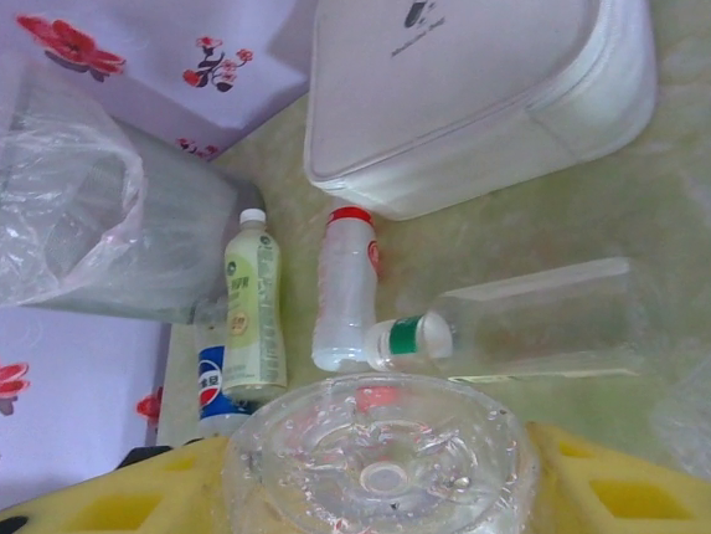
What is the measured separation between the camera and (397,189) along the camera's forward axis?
1.237ft

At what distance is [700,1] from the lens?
300mm

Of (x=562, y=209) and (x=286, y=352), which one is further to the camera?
(x=286, y=352)

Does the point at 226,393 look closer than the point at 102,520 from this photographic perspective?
No

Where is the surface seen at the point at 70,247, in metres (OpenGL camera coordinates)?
(-0.268, 0.018, -0.455)

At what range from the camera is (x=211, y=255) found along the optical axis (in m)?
0.565

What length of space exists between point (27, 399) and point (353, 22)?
26.41 inches

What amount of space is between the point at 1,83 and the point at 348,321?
0.391 m

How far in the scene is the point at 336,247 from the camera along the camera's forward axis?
1.406 feet

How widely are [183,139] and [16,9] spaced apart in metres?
0.268

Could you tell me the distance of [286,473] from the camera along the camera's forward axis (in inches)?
3.32

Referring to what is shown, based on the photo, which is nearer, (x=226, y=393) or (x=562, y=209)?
(x=562, y=209)

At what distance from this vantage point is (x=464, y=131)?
0.306m

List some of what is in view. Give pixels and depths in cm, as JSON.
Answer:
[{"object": "held bottle", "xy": [380, 460], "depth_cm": 9.0}, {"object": "green-capped bottle", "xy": [535, 323], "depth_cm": 27.0}, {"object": "red-capped bottle", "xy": [343, 286], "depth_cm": 41.1}, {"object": "pale green bottle", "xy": [253, 304], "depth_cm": 51.1}]

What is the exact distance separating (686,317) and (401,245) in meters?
0.232

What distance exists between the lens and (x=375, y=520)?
77 millimetres

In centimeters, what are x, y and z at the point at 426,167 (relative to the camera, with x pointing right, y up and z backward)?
(5.0, 7.1, -34.2)

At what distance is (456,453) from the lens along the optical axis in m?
0.088
